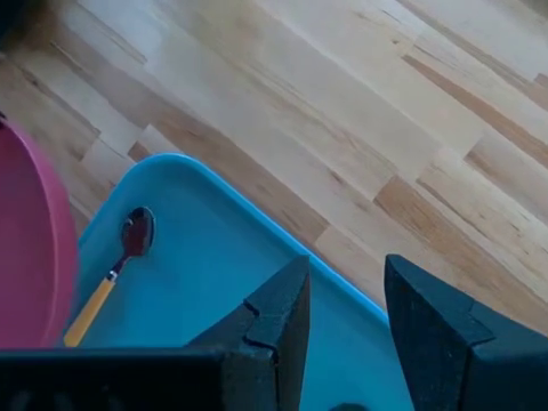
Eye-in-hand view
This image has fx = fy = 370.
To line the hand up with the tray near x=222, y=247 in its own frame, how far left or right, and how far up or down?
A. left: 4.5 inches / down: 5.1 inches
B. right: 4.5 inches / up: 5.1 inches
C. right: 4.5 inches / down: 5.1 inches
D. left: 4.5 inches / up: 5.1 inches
A. left: 4.5 inches / down: 5.1 inches
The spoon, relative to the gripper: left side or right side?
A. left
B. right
A. left
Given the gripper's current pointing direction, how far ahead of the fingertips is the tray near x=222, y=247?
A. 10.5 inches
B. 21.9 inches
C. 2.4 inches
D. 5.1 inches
A. 10.5 inches
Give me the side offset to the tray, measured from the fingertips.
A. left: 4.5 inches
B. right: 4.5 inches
A. left: 4.5 inches
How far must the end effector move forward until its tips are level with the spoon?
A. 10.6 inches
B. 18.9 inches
A. 10.6 inches
